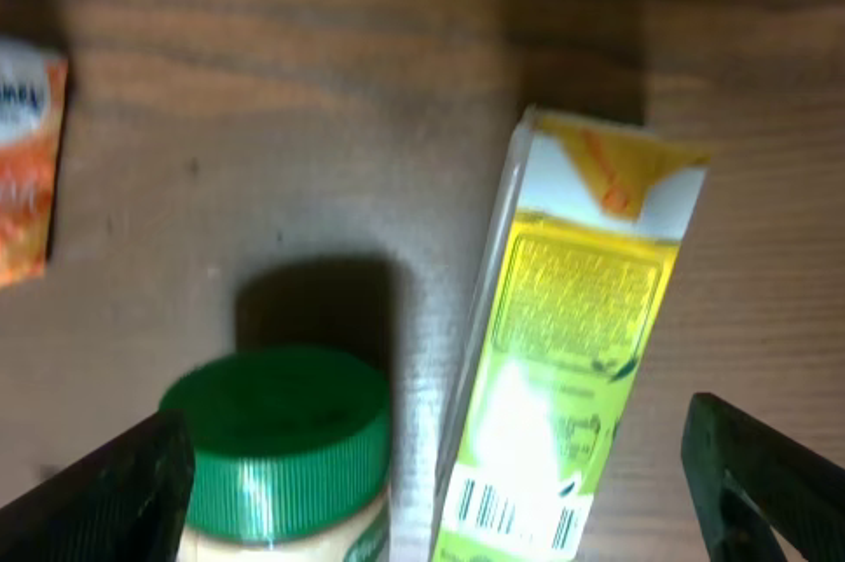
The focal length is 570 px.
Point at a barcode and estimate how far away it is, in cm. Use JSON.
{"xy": [526, 524], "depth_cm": 14.3}
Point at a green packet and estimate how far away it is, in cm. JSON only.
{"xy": [599, 185], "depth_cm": 12.4}
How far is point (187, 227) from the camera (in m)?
0.19
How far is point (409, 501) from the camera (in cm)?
21.2
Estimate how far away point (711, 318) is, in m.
0.19
